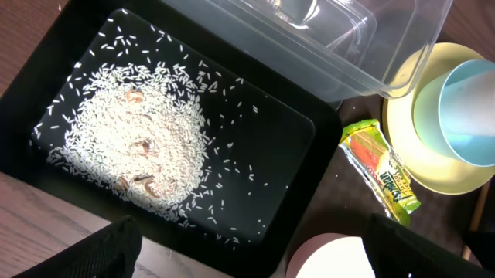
If the gripper visits the snack wrapper and then comes home, is the homeward part of the trip rightward as seen from the wrist camera? Answer: no
To tap the snack wrapper on the edge nearest to the gripper, which edge should the gripper aim for, left or right as seen by the camera? Answer: left
